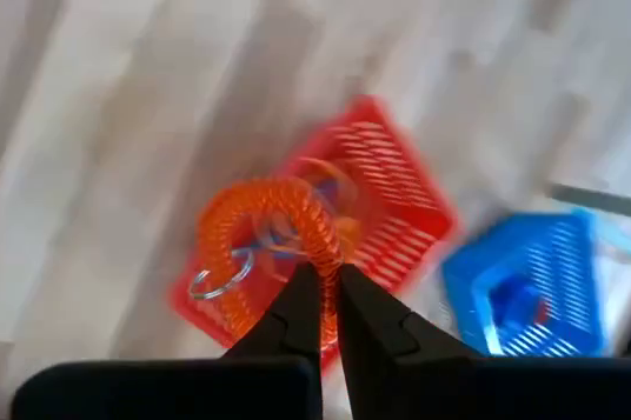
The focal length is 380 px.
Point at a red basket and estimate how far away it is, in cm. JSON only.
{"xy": [407, 218], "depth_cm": 26.2}
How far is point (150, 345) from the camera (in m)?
0.251
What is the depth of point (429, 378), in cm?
4.6
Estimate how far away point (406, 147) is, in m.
0.225
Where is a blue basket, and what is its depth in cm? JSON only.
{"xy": [545, 318], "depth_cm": 36.0}
